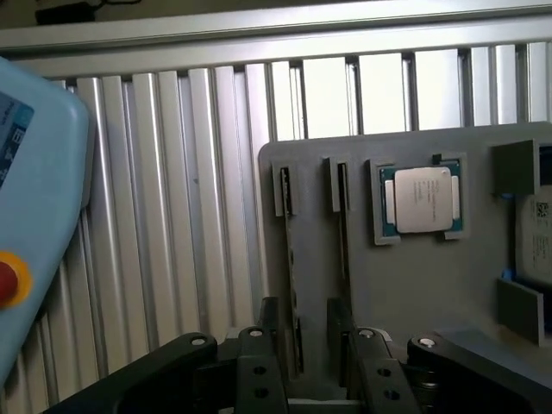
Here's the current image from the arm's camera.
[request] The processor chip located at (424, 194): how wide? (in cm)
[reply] 3.9
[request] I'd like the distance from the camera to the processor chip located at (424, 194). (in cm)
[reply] 22.2
